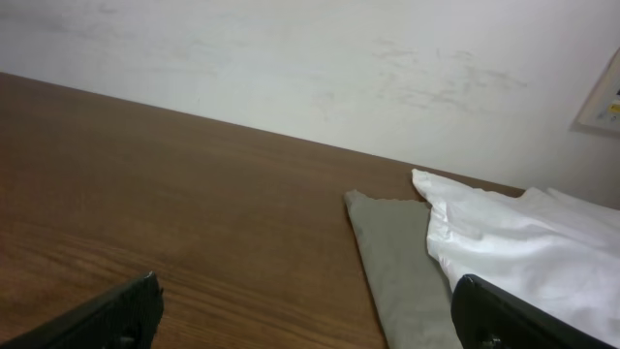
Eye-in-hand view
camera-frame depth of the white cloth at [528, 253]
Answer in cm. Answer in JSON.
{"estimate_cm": 36.4}
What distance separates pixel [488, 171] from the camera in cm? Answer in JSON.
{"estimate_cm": 61.1}
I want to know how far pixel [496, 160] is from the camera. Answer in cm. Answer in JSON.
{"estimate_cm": 60.0}
